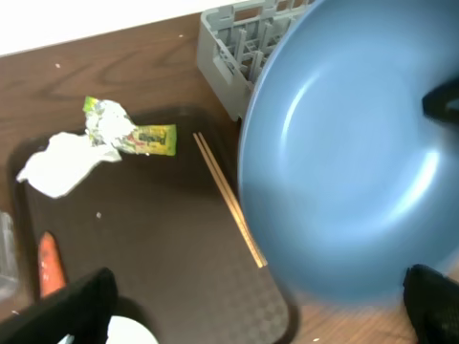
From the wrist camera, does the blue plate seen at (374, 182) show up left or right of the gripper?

Right!

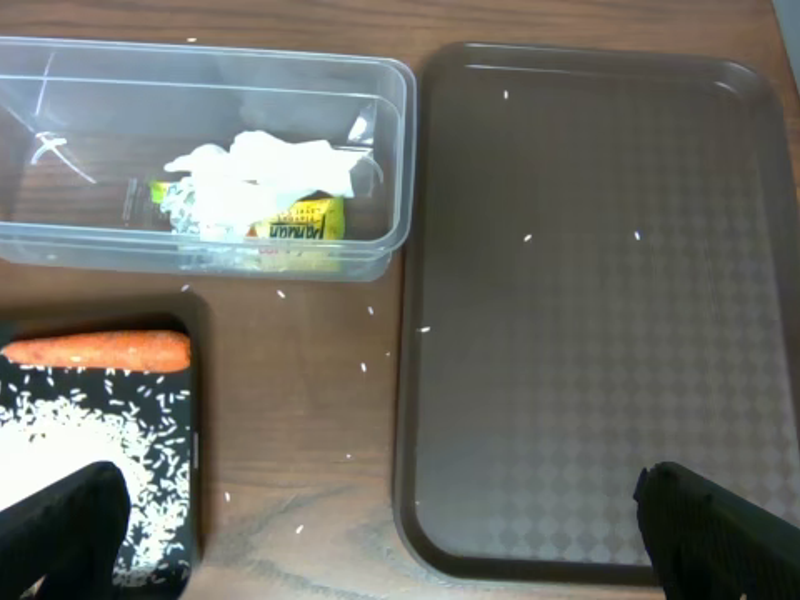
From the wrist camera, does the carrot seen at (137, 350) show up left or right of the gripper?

Left!

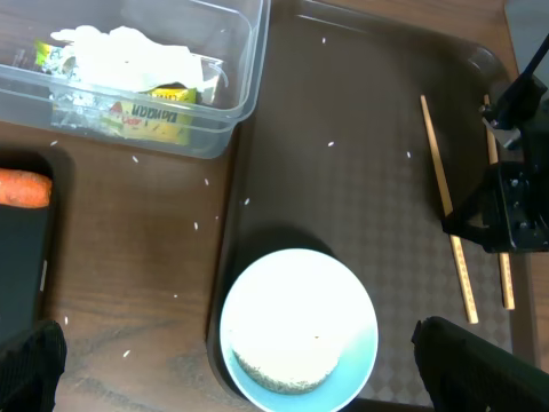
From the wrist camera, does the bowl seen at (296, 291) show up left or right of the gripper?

Right!

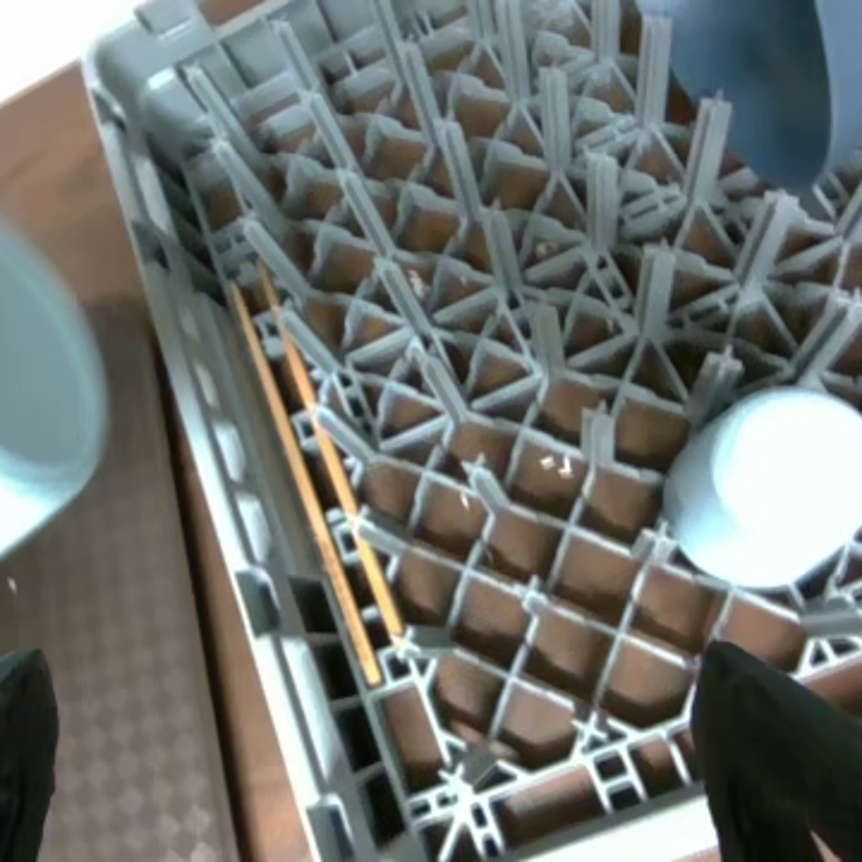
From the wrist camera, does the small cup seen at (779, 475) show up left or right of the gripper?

Right!

